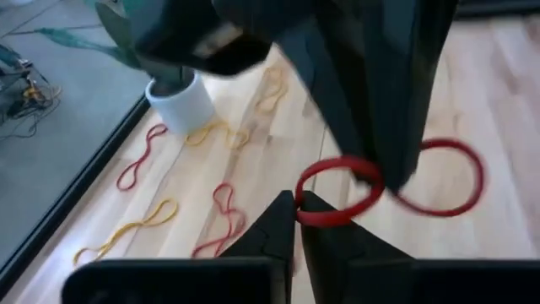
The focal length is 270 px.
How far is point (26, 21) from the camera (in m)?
3.516
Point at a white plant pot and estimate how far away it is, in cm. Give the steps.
Location: (184, 109)
Edge pixels: (158, 113), (205, 89)
Size in the image = √((205 − 158)² + (113 − 89)²) = 53 px
Real size ≈ 8.6 cm
Depth = focal length × real size / size in the image = 270 × 8.6 / 53 = 43.8 cm
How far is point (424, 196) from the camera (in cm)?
31.7
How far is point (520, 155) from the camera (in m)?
0.324
